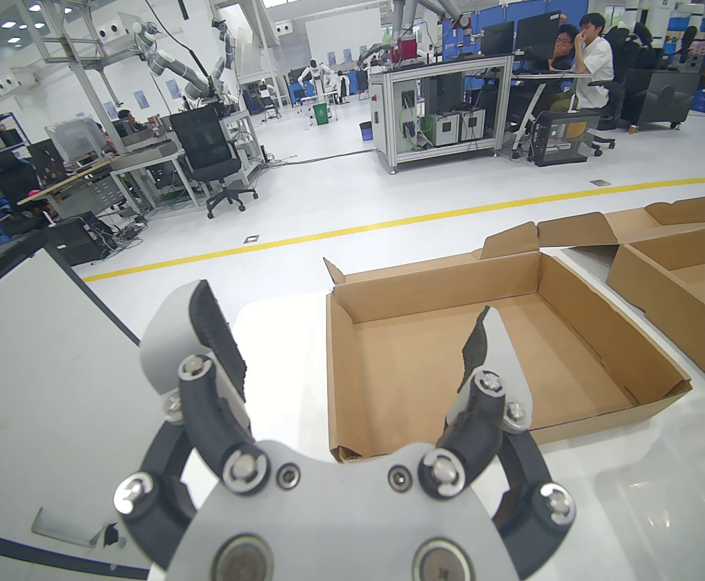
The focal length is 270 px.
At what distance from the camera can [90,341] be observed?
45.1 centimetres

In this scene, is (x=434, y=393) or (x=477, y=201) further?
(x=477, y=201)

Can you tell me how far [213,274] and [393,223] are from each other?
1.464 metres

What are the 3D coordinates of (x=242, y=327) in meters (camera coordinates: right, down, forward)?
(-0.178, 0.058, 0.460)

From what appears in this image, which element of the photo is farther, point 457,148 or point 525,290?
point 457,148

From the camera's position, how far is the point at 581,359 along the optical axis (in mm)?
299

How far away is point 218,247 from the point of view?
2340 mm

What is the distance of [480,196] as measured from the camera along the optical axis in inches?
86.97

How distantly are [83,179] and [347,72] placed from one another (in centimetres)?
552.7

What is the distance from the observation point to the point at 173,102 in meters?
3.470

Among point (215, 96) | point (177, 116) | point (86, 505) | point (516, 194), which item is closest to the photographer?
point (86, 505)

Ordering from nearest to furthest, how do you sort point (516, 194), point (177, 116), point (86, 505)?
point (86, 505) < point (516, 194) < point (177, 116)

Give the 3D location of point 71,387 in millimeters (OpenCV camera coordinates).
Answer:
(-452, 156, 405)

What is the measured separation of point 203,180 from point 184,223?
1.830ft

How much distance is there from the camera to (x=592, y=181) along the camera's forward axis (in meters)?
2.108

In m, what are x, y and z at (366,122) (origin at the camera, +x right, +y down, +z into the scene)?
(0.356, -2.632, 3.978)

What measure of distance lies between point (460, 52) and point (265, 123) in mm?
4351

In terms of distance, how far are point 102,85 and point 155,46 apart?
69.02 inches

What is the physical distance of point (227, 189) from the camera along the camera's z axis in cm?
294.9

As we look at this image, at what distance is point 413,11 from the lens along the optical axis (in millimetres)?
2344

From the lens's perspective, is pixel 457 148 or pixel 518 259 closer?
pixel 518 259

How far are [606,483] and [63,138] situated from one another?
4.798 meters

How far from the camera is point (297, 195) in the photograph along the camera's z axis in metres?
2.925
